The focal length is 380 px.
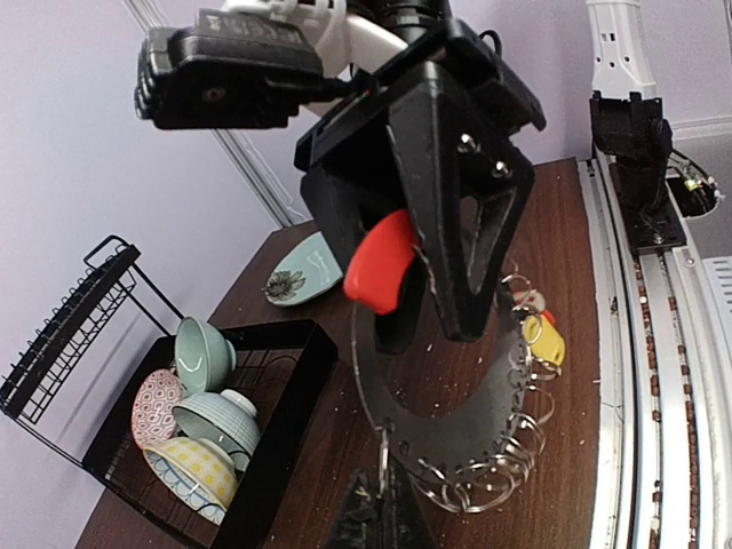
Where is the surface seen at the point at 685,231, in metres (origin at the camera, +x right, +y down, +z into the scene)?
(0.351, -0.062, 0.338)

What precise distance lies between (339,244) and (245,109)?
57 mm

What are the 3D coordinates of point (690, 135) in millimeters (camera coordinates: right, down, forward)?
(494, -237, 435)

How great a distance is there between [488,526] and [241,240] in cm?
77.6

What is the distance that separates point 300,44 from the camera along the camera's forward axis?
10.4cm

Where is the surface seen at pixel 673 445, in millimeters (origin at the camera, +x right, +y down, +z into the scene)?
(225, 121, 215)

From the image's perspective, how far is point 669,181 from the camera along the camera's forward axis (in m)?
0.401

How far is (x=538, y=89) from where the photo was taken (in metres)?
0.523

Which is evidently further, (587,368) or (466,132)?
(587,368)

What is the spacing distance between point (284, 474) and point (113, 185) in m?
0.602

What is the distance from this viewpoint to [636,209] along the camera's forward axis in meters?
0.388

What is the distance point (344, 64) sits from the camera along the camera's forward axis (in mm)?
138

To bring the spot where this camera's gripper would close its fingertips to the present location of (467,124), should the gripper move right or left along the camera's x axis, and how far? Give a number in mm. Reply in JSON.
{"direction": "right", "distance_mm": 29}

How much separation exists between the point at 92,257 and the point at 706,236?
0.902 m

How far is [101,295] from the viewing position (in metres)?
0.372

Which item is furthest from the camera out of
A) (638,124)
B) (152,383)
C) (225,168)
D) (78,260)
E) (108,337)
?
(225,168)

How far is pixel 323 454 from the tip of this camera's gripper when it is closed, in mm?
313

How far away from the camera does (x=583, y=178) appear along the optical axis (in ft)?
1.650

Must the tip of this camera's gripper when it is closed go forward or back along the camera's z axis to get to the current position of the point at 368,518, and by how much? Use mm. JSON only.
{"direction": "back", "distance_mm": 25}

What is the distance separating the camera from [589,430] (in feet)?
0.867

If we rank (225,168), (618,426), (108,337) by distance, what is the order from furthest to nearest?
(225,168) → (108,337) → (618,426)

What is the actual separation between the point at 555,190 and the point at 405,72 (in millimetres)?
473

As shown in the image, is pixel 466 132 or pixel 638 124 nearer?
pixel 466 132

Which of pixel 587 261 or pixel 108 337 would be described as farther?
pixel 108 337

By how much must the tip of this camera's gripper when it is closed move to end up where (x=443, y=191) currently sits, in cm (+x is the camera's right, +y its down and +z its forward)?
(1.9, -8.0, 1.7)

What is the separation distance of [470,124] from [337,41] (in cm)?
6.2

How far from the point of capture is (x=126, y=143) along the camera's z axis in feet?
2.010
